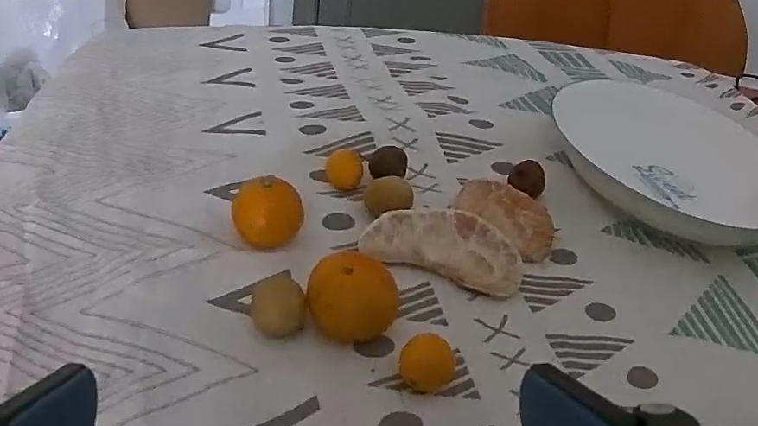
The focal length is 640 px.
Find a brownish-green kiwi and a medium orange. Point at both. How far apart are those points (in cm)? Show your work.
Brownish-green kiwi: pixel (278, 305), depth ≈ 28.7 cm
Medium orange: pixel (266, 212), depth ≈ 33.3 cm
Difference in the image plane ≈ 4.3 cm
Depth difference = 33.3 - 28.7 = 4.6 cm
Distance = √(difference in the image plane² + depth difference²) = √(4.3² + 4.6²) = 6.3 cm
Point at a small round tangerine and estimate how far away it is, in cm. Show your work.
Position in the image: (426, 361)
Edges: (426, 333), (426, 394)
Span in the image = 394 - 333 = 61 px
Physical span ≈ 2.7 cm
Distance = focal length · physical span / span in the image = 640 · 2.7 / 61 = 28.3 cm
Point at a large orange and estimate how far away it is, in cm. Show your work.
Position in the image: (352, 295)
Edges: (305, 297), (398, 297)
Span in the image = 398 - 305 = 93 px
Physical span ≈ 4.2 cm
Distance = focal length · physical span / span in the image = 640 · 4.2 / 93 = 28.9 cm
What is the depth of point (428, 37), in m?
0.634
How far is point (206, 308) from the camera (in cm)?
30.4
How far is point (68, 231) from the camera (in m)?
0.342
